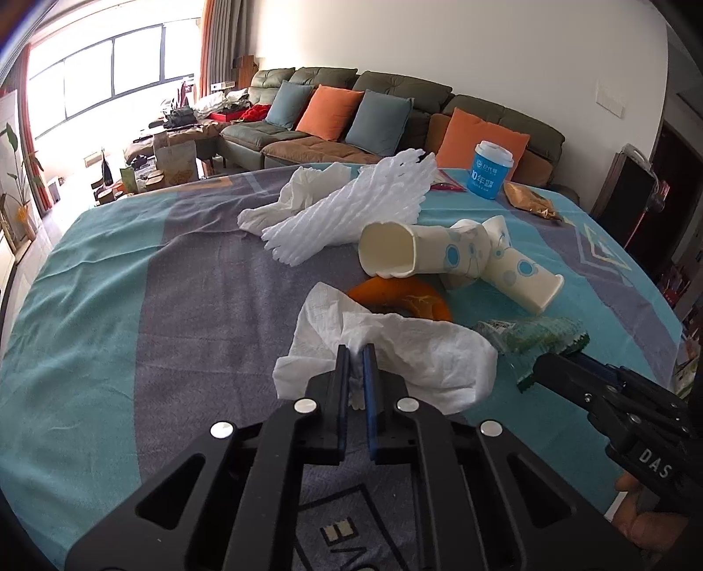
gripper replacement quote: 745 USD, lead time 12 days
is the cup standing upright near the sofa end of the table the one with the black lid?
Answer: The upright cup's lid is white, not black.
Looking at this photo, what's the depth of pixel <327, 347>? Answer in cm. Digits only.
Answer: 13.1
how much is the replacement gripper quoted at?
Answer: 745 USD
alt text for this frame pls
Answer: A black gripper holds a crumpled white tissue over a table littered with cups and wrappers.
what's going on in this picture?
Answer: A gripper is pinching a white tissue above a cloth-covered table with used cups, packaging and other litter, with a cushioned sofa behind it in a bright living room.
